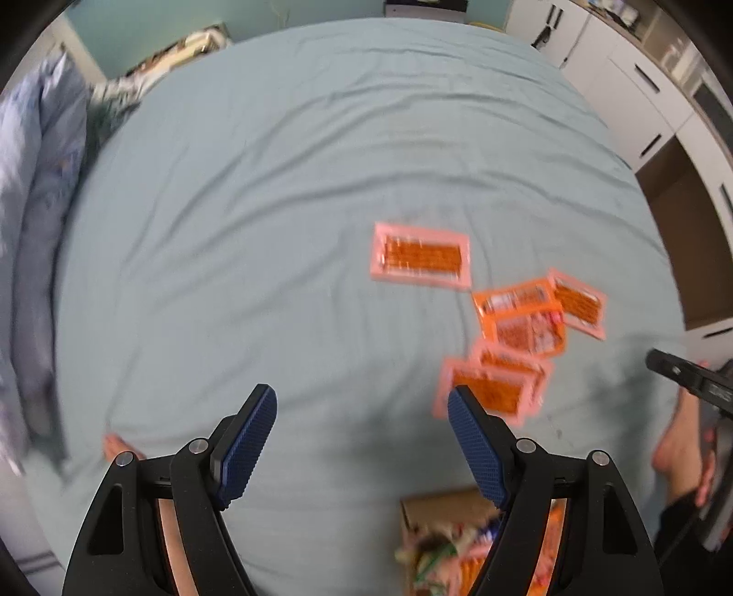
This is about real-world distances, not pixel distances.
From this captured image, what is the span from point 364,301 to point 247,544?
1.063 ft

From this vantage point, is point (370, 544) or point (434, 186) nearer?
point (370, 544)

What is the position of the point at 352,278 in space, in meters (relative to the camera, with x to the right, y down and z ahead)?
(-0.013, -0.037, 0.301)

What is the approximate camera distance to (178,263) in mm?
303

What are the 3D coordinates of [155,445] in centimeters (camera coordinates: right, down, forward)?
(-25.9, 16.4, 25.5)

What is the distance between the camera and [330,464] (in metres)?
0.259

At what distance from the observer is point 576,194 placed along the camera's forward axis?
0.311 m

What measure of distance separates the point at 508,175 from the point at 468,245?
0.425 ft

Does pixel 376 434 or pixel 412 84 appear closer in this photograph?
pixel 376 434

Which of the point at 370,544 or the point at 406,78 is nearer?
the point at 370,544

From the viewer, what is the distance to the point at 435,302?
29.7 cm

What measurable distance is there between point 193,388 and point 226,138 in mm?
365

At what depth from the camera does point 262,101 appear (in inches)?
14.15

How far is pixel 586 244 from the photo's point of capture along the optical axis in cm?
30.4

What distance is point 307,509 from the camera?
9.72 inches

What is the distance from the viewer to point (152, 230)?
314 mm

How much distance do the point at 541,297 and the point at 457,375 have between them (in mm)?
145

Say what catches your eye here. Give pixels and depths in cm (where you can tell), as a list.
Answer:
- orange snack packet (522, 316)
- bed (274, 206): 31.8 cm
- cardboard box (439, 504)
